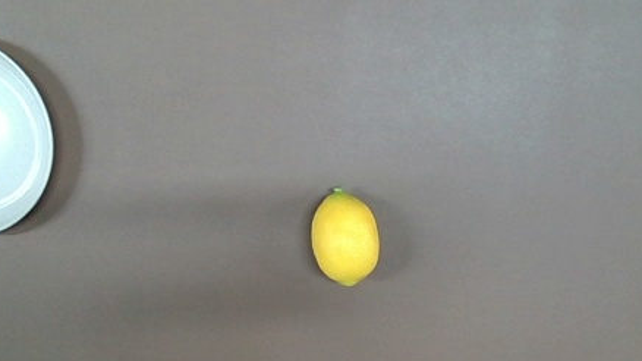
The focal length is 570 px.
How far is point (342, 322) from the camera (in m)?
0.592
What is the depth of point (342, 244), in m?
0.510
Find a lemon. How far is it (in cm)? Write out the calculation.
Pixel: (345, 231)
Edges: (345, 191), (345, 285)
Size in pixels = 285 - 191 = 94 px
Physical size ≈ 8.8 cm
Distance = focal length * physical size / size in pixels = 570 * 8.8 / 94 = 53.4 cm
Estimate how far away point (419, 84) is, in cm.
54.3
